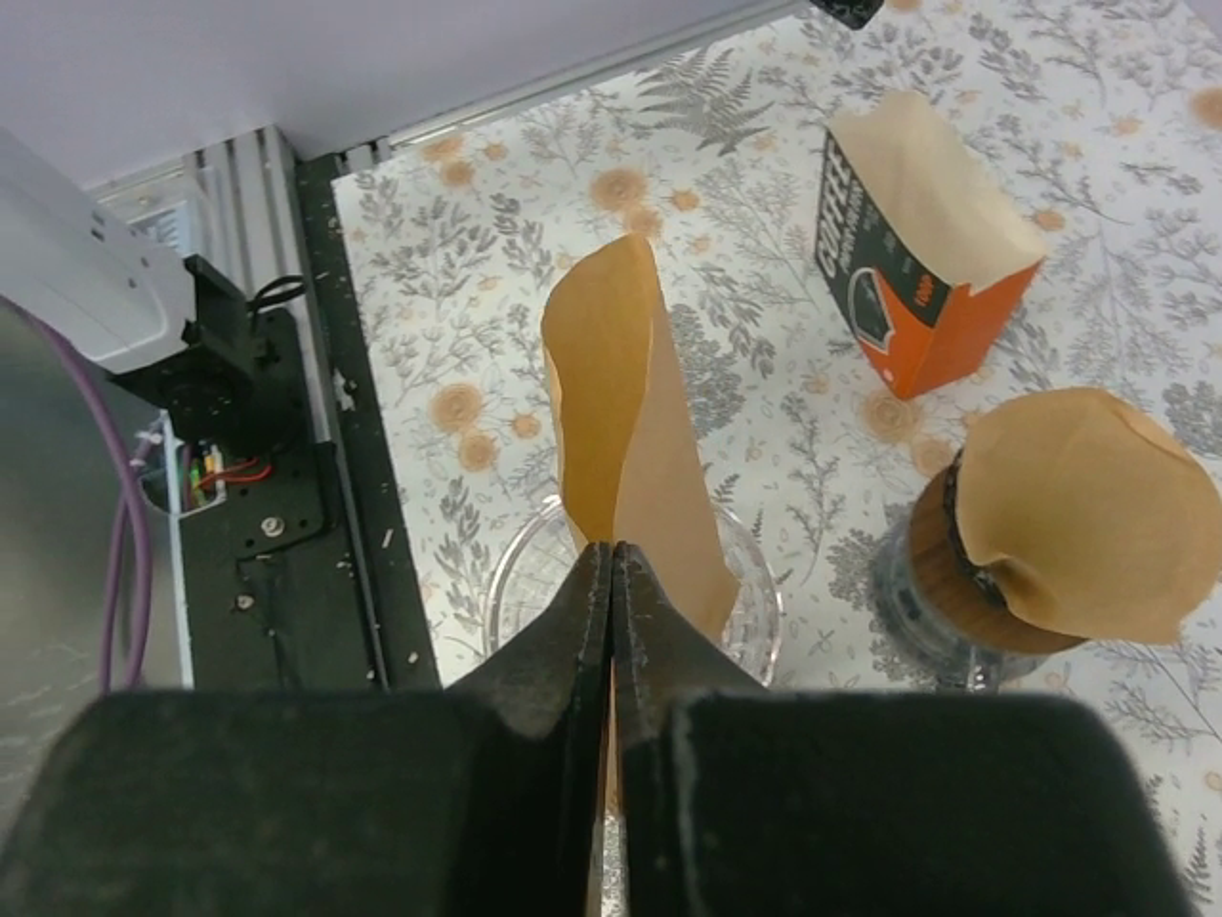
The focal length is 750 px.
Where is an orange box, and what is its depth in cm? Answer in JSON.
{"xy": [927, 304], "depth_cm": 40.8}
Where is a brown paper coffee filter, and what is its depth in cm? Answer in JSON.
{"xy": [1089, 511], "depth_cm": 31.8}
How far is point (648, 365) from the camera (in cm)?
16.1
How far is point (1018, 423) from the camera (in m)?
0.31
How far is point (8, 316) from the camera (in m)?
0.64
